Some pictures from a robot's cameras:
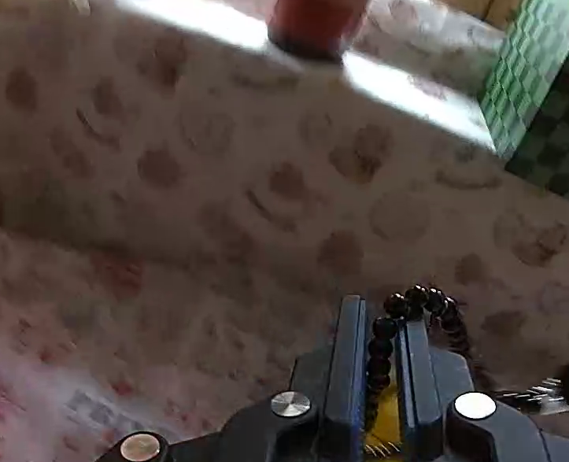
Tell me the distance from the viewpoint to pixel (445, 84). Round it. Estimated at 13 inches.
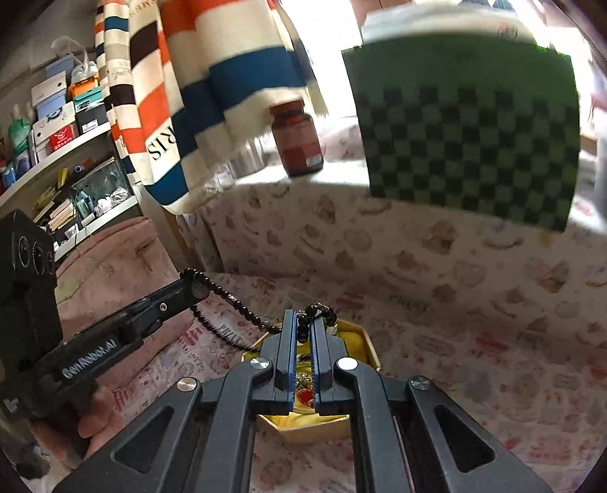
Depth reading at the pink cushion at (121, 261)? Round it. Maybe 9 inches.
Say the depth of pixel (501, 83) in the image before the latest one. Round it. Looks like 11 inches.
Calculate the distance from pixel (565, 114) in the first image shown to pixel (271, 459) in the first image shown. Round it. That's roughly 9 inches.
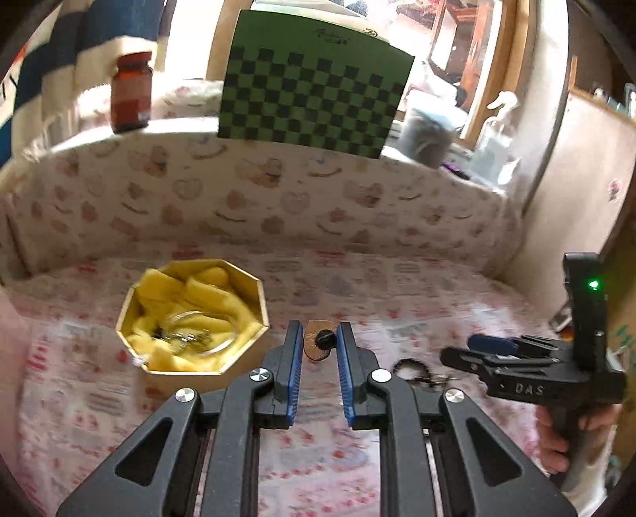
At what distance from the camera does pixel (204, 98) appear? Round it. Its depth is about 10 inches.
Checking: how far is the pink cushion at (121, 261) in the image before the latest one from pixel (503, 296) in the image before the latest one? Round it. Roughly 17 inches in a straight line.
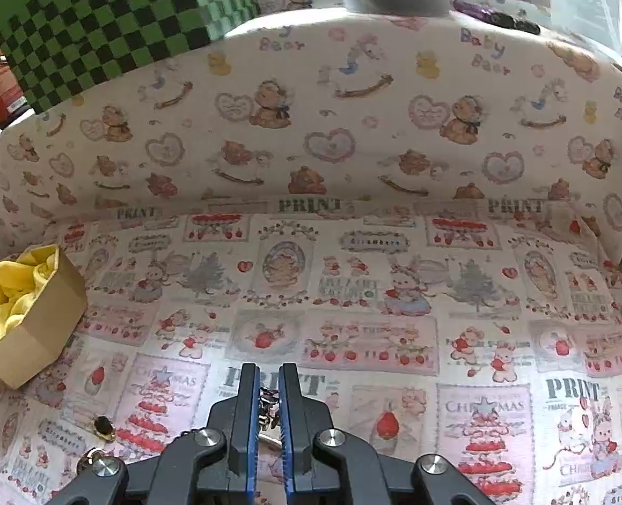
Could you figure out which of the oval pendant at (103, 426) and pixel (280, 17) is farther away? My answer is pixel (280, 17).
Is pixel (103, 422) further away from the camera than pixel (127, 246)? no
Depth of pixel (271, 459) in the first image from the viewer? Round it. Maybe 3 inches.
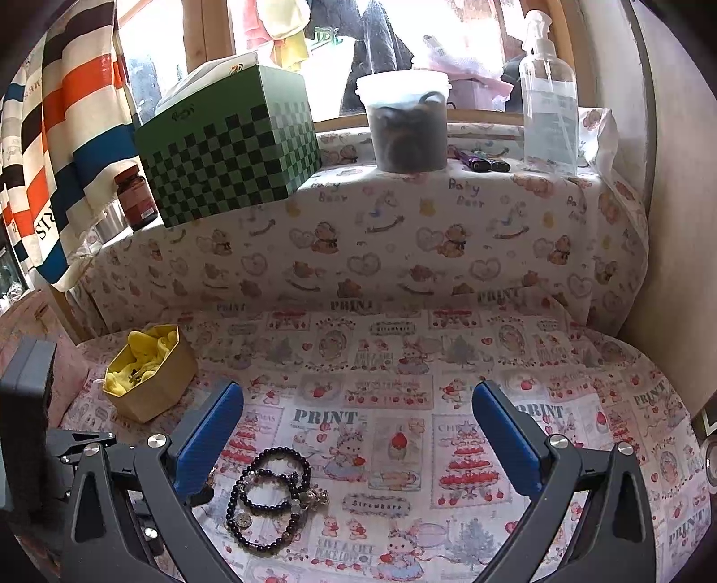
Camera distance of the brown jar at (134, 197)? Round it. 12 inches from the camera.
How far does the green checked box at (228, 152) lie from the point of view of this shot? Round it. About 8 inches.
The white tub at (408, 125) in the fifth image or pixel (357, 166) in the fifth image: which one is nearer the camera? Closer: the white tub at (408, 125) in the fifth image
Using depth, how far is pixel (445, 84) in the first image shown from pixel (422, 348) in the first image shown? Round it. Just about 11 inches.
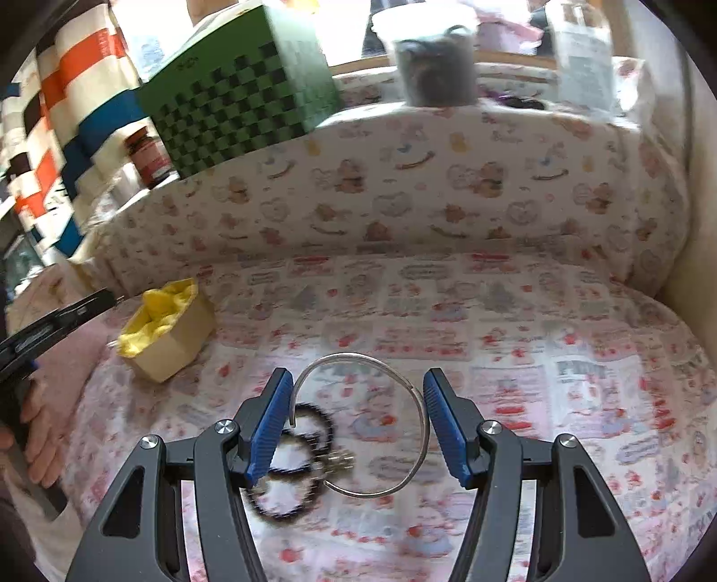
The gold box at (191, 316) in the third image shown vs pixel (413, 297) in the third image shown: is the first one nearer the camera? yes
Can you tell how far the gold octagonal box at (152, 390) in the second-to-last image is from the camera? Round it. 8 inches or so.
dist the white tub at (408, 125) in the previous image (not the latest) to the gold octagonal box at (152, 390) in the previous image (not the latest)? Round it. 14 inches
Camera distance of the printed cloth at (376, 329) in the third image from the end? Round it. The printed cloth at (376, 329) in the third image from the end sits about 7 inches away.
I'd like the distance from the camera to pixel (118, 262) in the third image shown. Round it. Estimated at 9 inches.
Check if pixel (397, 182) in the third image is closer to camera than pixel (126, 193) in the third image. no
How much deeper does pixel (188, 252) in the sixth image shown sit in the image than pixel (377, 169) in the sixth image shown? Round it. Looks like 5 inches.
